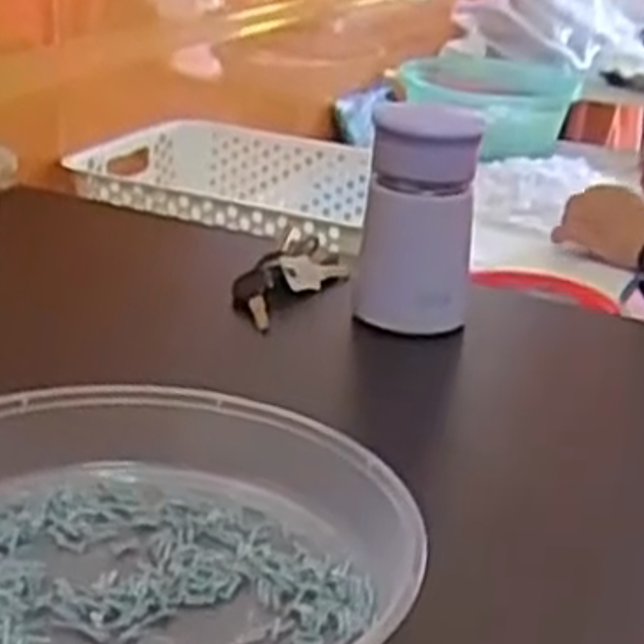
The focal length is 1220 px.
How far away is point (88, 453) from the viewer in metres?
0.587

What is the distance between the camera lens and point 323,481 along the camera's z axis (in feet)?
1.817

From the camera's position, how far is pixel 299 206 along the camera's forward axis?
128.5 cm

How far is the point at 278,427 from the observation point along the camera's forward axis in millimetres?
571

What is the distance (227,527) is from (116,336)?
18.18 inches

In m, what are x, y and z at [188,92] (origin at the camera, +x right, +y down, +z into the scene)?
(-0.166, -0.287, 1.560)

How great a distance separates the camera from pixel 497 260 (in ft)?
4.248

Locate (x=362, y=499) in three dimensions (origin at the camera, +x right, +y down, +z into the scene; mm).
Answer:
(18, 78, 533)

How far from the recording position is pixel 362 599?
0.492m

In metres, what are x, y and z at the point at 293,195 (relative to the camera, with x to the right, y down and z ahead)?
(-0.028, -0.129, 1.266)

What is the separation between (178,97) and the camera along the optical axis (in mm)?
1564

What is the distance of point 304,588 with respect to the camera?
495mm

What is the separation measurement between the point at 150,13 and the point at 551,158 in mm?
536

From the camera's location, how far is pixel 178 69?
58.56 inches

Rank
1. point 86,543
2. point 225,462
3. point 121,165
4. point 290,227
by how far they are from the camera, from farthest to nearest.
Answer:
point 121,165 > point 290,227 > point 225,462 > point 86,543

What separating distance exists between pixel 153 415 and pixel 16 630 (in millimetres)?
153

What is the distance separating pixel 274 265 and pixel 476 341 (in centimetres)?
14.3

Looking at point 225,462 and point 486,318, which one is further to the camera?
point 486,318

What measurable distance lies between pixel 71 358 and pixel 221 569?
1.676 feet

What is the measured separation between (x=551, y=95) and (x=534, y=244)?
1.561 ft

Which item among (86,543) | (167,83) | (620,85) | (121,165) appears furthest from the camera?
(620,85)

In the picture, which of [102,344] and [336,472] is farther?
[102,344]

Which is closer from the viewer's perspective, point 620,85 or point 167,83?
point 167,83
